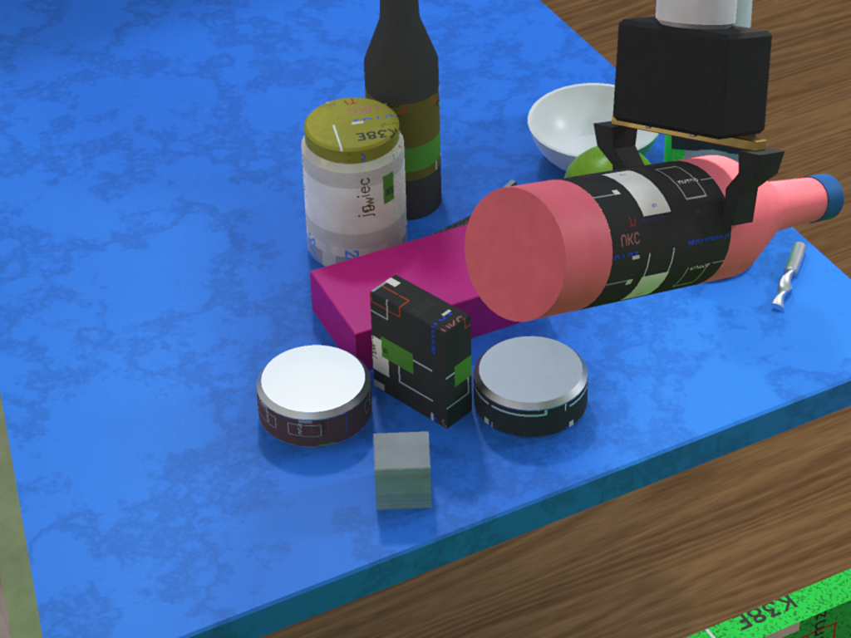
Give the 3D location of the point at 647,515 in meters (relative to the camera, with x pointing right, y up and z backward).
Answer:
(0.263, -0.232, -2.889)

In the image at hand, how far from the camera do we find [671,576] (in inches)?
110.54

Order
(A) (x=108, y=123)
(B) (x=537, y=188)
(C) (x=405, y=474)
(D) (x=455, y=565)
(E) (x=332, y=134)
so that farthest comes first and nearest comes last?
(D) (x=455, y=565) > (A) (x=108, y=123) > (E) (x=332, y=134) > (C) (x=405, y=474) > (B) (x=537, y=188)

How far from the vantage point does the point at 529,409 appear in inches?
70.25

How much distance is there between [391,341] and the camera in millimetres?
1811

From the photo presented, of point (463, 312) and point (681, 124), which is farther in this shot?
point (463, 312)

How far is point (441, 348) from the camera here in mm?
1771

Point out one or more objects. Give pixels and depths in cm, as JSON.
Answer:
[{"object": "block", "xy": [402, 470], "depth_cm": 172.6}]

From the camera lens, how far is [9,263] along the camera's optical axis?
198.9 cm

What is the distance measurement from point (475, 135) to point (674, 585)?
0.858 meters

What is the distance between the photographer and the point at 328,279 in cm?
189.7

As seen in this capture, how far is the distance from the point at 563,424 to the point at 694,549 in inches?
42.48

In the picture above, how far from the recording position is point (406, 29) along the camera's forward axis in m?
1.924

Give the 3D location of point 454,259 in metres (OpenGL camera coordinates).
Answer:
(0.022, 0.047, -1.914)

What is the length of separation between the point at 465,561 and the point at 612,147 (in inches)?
55.30

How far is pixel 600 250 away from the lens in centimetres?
136.0

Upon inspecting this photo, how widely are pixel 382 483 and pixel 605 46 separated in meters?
2.054

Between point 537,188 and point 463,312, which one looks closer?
point 537,188
